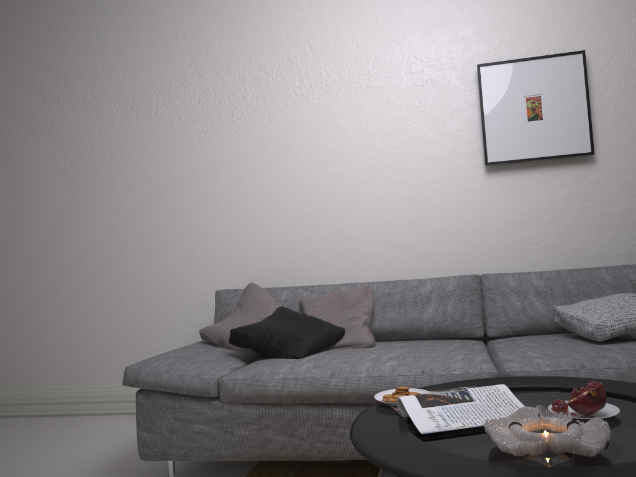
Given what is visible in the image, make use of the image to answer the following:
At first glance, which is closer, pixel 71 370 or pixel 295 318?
pixel 295 318

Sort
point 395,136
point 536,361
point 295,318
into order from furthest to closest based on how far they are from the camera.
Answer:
point 395,136 → point 295,318 → point 536,361

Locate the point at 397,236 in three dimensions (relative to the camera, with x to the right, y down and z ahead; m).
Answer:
(0.34, -0.02, 3.24)

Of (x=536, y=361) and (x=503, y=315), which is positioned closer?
(x=536, y=361)

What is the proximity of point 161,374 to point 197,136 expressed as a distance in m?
1.74

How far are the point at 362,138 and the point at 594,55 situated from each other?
1.37 metres

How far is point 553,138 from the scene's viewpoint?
3026mm

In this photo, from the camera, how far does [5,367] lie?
3705mm

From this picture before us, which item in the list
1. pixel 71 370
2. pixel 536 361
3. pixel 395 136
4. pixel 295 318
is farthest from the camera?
pixel 71 370

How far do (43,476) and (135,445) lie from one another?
1.50ft

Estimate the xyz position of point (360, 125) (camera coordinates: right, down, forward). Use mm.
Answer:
(123, -679, 3296)

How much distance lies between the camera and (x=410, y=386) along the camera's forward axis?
205 cm

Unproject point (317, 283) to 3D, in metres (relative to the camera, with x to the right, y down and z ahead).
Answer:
(-0.13, 0.27, 3.32)

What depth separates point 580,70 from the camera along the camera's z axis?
301cm

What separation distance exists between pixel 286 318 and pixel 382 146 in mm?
1226

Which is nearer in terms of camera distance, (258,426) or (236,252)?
(258,426)

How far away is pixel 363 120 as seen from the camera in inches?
130

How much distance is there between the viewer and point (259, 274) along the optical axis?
339 cm

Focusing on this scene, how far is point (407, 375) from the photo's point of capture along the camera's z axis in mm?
2072

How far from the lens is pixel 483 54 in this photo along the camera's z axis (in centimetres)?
317

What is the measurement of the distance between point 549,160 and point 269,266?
5.73 ft

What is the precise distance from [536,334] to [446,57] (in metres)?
1.64

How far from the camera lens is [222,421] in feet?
7.19
